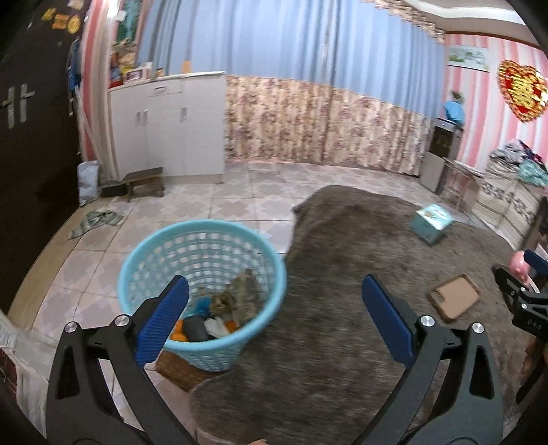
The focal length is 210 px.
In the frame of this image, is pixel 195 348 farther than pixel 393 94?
No

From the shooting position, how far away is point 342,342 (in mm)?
204

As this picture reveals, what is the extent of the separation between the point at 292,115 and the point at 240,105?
0.56 metres

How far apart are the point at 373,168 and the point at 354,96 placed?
1007 mm

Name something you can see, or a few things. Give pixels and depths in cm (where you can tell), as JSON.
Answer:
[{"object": "light blue mesh waste basket", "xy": [206, 239]}, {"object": "small wooden stool", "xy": [144, 182], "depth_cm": 142.3}, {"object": "white cabinet", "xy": [171, 126], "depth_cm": 139.3}, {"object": "cloth", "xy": [96, 222], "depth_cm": 109.0}, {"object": "grey-brown shaggy rug", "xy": [343, 325], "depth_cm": 22.4}]

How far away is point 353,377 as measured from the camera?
0.17 metres

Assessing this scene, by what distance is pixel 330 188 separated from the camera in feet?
1.84

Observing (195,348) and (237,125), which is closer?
(195,348)

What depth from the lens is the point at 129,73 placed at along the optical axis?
108.3 centimetres

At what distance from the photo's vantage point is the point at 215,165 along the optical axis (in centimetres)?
167.0

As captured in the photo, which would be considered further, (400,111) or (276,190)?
(400,111)

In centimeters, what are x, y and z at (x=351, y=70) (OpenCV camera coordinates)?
(87.9, -166.0, 183.4)

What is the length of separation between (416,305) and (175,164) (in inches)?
69.69

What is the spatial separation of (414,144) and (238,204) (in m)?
2.55

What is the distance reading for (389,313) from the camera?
7.7cm

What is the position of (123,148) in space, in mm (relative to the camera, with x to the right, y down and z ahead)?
(-1252, -589, 1373)

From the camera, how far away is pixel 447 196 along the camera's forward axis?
2144 millimetres

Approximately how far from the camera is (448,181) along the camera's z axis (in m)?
2.09
